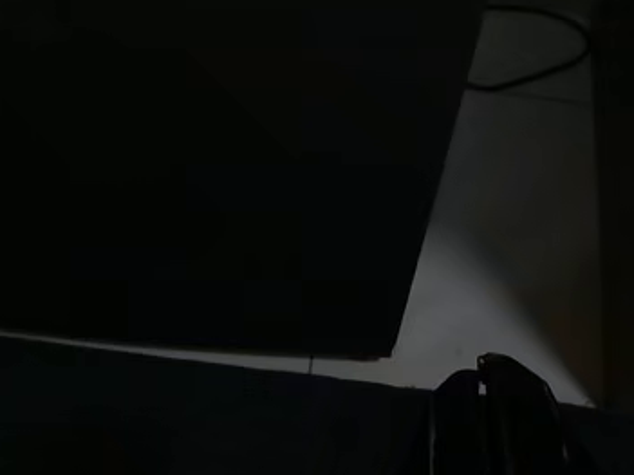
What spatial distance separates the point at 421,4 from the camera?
31.1 cm

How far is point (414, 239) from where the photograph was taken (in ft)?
1.518

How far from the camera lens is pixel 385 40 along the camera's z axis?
1.086ft

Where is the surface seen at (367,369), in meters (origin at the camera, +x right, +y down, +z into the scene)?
(0.043, 0.111, 0.610)

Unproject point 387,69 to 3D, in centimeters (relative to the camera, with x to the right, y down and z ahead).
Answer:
(3.4, -8.0, 34.5)

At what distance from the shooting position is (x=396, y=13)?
0.318 m

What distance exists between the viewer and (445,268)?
681 millimetres

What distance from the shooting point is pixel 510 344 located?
645 millimetres

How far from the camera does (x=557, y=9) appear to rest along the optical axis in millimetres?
802

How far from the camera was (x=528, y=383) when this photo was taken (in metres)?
0.091

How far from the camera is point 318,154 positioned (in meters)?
0.407

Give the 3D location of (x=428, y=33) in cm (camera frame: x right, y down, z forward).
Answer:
(5.0, -9.1, 32.3)

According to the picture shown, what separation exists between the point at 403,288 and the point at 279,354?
0.162 meters

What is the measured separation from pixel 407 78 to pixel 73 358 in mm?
397
